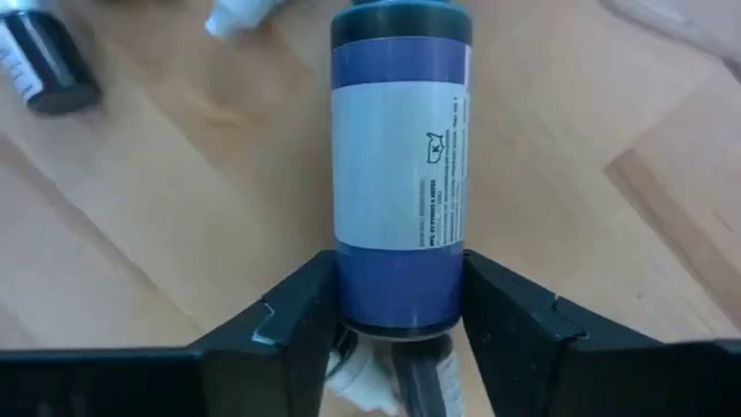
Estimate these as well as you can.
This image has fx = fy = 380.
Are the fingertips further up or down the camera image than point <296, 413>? up
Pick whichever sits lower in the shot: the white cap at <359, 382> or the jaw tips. the white cap at <359, 382>
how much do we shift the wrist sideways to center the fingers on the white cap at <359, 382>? 1.3 cm left
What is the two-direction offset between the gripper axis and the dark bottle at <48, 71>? 9.8 cm left; 5.5 cm up
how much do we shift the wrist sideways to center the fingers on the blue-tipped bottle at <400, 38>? 0.4 cm left
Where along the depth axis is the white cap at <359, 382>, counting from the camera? 9.8 cm
